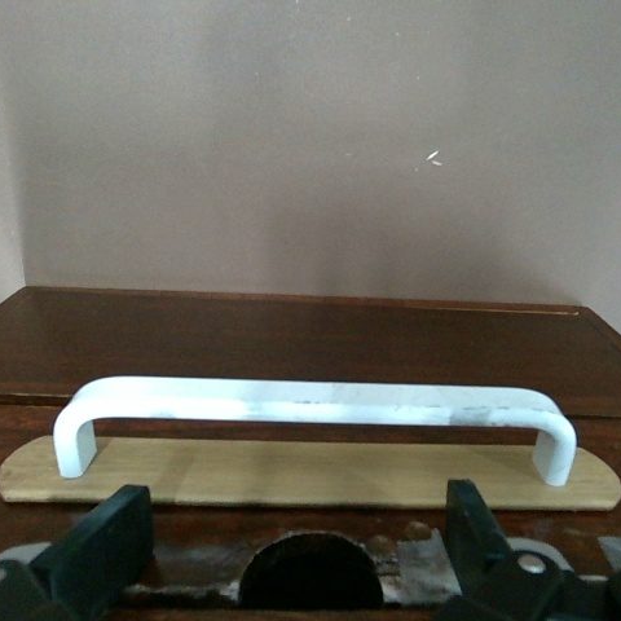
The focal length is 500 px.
* **the white U-shaped bar handle height off gripper centerline, wrist view (millimeters; use signs: + is up):** 39
* **the white U-shaped bar handle side-to-side offset (millimeters; use signs: + is right):** -56
* **camera depth of the white U-shaped bar handle (millimeters):** 150
